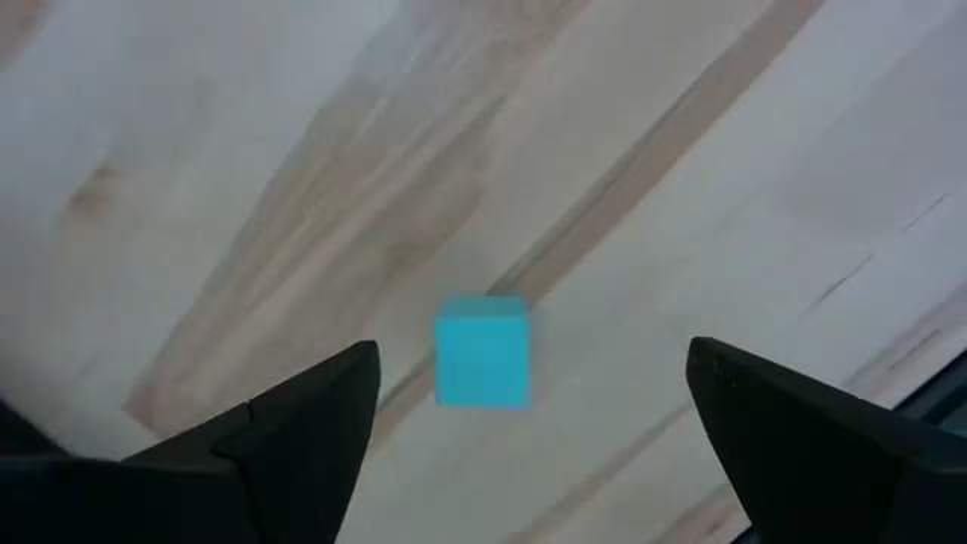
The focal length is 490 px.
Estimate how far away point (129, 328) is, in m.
0.186
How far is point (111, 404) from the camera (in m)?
0.191
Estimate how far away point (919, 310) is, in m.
0.179
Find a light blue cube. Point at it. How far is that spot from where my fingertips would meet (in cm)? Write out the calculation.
Where the fingertips would meet: at (533, 363), depth ≈ 11.0 cm
Light blue cube: at (484, 352), depth ≈ 15.4 cm
Ahead = object depth − fingertip depth = 15.4 − 11.0 = 4.4 cm
Right of the fingertips ≈ -1.1 cm
Down from the fingertips ≈ 0.5 cm
Straight-line distance = √(ahead² + right² + down²) = √(4.4² + (-1.1)² + 0.5²) = 4.6 cm
